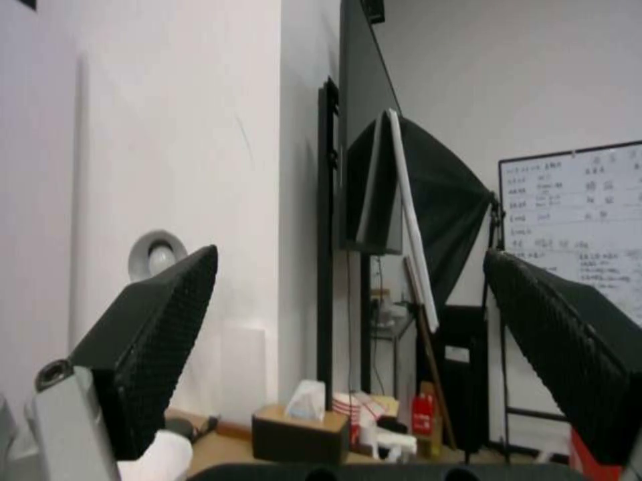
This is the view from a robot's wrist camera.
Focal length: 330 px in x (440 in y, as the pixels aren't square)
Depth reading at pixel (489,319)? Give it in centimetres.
232 cm or so.
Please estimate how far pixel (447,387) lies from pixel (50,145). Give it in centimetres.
About 255 cm apart.
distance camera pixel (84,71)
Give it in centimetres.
Its depth is about 122 cm.
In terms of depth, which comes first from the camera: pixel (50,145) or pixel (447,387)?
I'd say pixel (50,145).
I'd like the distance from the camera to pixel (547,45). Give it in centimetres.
Somewhere near 219 cm.
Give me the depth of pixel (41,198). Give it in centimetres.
Somewhere near 106 cm.
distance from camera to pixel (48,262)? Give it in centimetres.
Maybe 108 cm.
